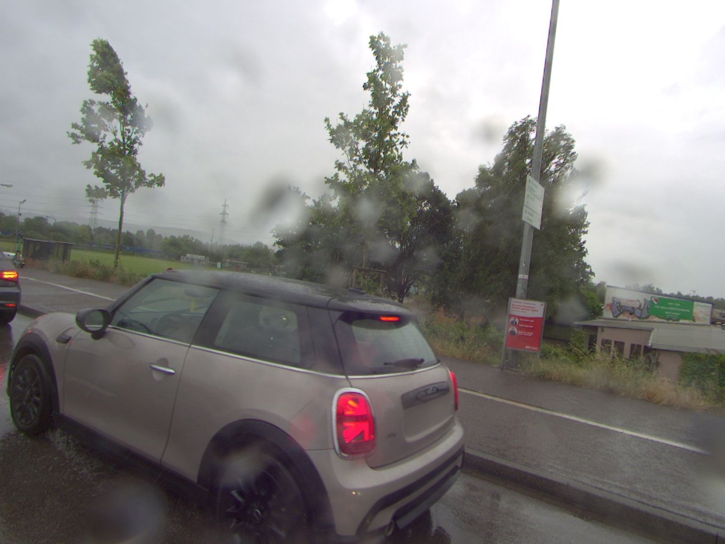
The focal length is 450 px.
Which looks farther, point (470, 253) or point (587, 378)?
point (470, 253)

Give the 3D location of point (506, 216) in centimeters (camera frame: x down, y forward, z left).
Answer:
(-383, 3151, -1034)

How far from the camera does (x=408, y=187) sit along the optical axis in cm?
1041

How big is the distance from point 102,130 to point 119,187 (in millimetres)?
2185

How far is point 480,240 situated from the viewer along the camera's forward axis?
32561 millimetres

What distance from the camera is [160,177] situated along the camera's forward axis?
57.8 ft

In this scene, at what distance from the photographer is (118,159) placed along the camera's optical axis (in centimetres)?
1708

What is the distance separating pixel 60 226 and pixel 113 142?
5972mm

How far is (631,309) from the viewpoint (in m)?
48.6

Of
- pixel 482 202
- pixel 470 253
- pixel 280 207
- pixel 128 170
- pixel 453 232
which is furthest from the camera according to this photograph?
pixel 280 207

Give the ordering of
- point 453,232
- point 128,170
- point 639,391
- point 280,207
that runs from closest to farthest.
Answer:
point 639,391 < point 128,170 < point 453,232 < point 280,207

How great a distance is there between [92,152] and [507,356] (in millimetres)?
17470

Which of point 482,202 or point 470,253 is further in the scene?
point 470,253

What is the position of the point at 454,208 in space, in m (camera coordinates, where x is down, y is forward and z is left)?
(-5.52, 40.40, -8.40)

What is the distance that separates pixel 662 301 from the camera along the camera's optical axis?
154 ft

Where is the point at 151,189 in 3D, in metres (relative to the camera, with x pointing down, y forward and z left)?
(-2.98, 17.47, 7.91)

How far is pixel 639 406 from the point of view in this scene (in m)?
6.20

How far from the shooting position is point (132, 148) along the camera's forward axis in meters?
18.3

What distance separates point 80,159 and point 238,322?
69.8 feet

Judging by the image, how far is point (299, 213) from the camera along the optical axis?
45501 millimetres

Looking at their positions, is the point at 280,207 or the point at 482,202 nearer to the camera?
the point at 482,202

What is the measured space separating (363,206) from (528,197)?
4.66 meters

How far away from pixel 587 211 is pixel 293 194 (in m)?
26.8
